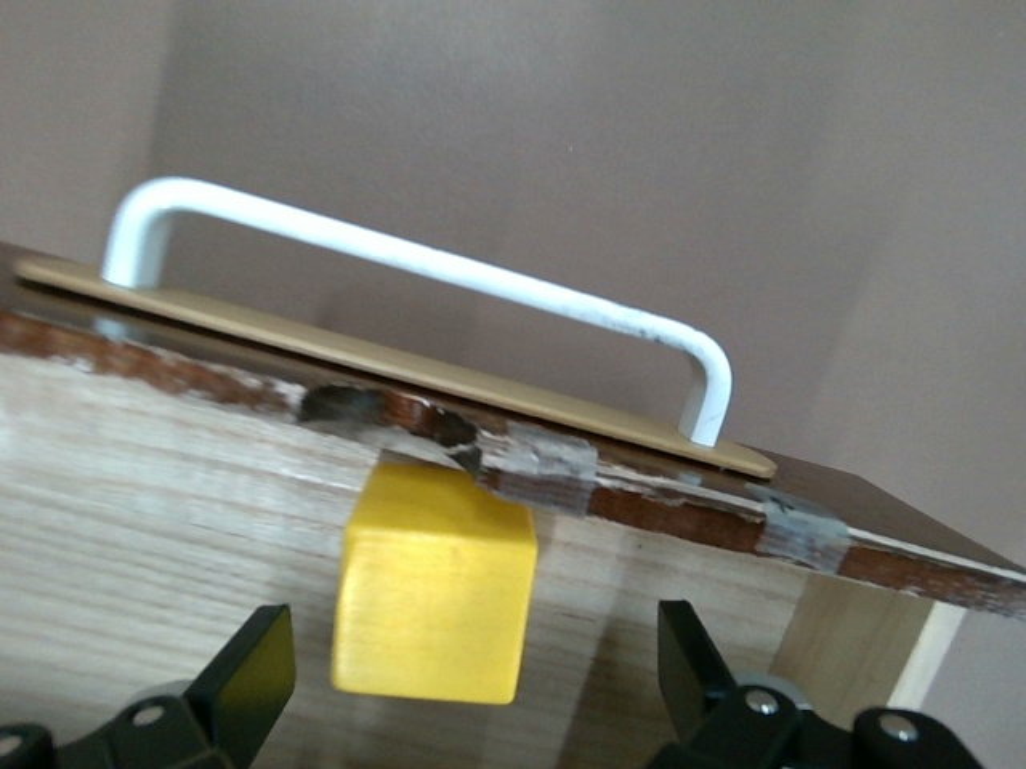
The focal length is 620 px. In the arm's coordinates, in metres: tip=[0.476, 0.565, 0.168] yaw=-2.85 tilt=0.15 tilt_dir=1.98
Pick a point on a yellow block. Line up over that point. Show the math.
Yellow block: pixel (435, 587)
Spot straight below the gripper: (476, 612)
Gap right in the image ~ -0.009 m
Gap up in the image ~ 0.011 m
Image right, in the arm's axes = (cos(yaw), sin(yaw)) = (cos(-2.85), sin(-2.85)) = (-0.958, -0.287)
Image up, in the arm's axes = (-sin(yaw), cos(yaw)) = (0.287, -0.958)
Move = gap right * image right + gap up * image up = -0.009 * (-0.958, -0.287) + 0.011 * (0.287, -0.958) = (0.012, -0.008) m
Target = tip + move = (0.476, 0.565) + (0.012, -0.008) = (0.488, 0.557) m
Distance to move = sqrt(0.012**2 + (-0.008)**2) = 0.014 m
Lined up already (within 0.02 m)? 0.014 < 0.02, so yes
